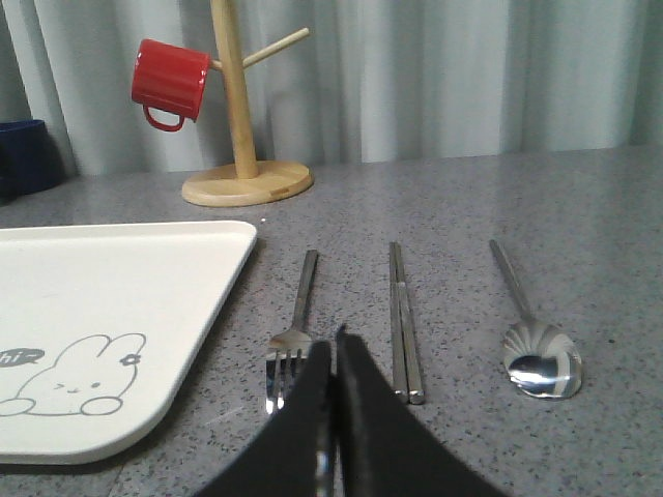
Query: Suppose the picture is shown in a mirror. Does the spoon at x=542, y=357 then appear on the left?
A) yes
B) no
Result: A
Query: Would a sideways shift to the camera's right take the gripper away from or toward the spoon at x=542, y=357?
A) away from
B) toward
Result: B
